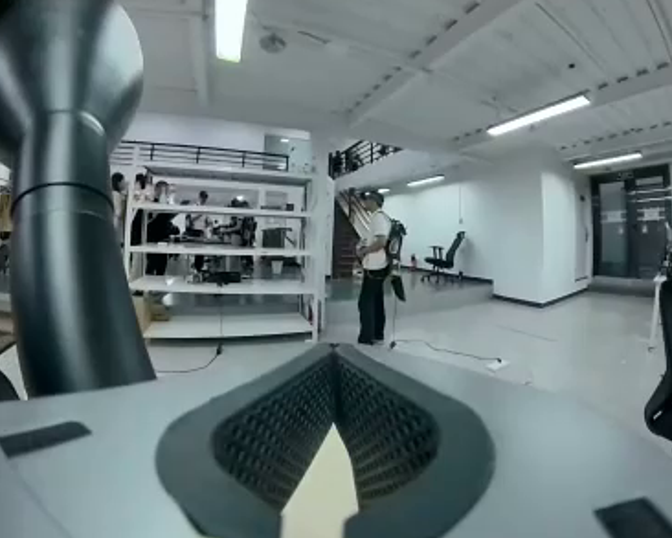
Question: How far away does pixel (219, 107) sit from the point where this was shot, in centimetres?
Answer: around 292.0 cm

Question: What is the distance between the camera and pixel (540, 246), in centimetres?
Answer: around 417.1 cm

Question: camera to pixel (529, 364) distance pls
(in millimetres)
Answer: around 2510 mm

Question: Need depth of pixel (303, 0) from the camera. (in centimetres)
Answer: around 141.7 cm

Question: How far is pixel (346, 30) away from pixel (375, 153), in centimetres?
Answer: around 448.0 cm

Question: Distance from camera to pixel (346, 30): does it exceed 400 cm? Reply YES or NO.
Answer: NO

